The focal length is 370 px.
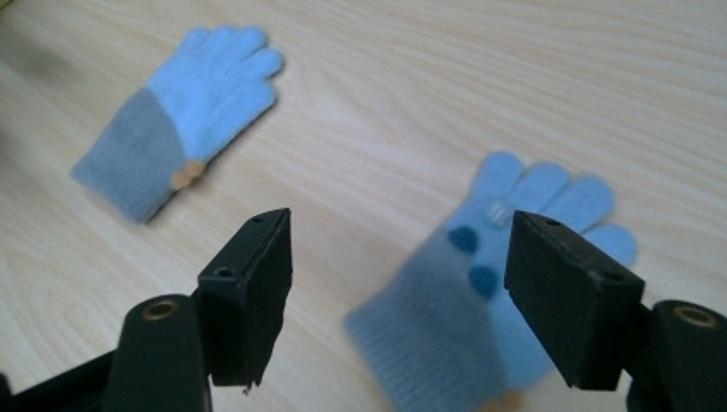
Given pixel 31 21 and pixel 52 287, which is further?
pixel 31 21

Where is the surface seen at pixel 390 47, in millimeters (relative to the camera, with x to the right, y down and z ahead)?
(16, -95, 224)

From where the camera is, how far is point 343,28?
0.770ft

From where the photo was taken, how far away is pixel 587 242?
0.267ft

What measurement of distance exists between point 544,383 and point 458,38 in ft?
0.606

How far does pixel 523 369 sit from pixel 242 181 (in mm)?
161

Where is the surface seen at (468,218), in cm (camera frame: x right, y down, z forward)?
(4.8, 0.6, 16.7)

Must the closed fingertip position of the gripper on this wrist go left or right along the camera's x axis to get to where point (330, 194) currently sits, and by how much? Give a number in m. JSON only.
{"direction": "left", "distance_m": 0.026}

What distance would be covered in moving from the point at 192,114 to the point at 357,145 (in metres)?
0.096

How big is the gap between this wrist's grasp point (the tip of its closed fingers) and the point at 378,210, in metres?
0.074

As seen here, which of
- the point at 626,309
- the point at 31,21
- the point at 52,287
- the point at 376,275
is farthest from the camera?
the point at 31,21

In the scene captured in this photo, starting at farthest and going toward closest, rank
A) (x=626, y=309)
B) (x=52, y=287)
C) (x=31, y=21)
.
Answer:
(x=31, y=21)
(x=52, y=287)
(x=626, y=309)

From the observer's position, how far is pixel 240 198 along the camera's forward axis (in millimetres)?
200

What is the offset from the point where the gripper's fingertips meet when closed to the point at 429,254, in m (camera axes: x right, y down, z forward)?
(0.020, 0.015, 0.051)

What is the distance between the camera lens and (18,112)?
24.7cm

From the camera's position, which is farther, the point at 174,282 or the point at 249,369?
the point at 174,282

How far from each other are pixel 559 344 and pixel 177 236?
18.4 cm

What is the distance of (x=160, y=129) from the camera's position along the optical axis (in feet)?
0.686

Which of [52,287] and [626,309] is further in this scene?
[52,287]

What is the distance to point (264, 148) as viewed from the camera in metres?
0.210

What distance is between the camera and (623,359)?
0.225 ft

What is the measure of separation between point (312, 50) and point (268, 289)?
0.623 ft

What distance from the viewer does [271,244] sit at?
8.3 centimetres

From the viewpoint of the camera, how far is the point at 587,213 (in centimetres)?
16.4

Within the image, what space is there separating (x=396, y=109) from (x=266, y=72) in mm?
83

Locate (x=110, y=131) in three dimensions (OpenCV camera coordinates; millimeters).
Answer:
(-142, -42, 208)

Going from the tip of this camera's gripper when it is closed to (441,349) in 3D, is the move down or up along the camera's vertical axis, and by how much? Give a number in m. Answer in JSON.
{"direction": "down", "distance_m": 0.050}
